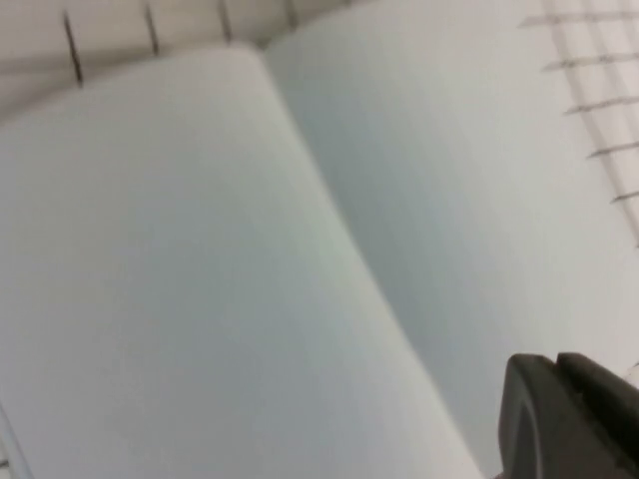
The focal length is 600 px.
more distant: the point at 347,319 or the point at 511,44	the point at 511,44
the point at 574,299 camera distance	44.7cm
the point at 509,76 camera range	50.3cm
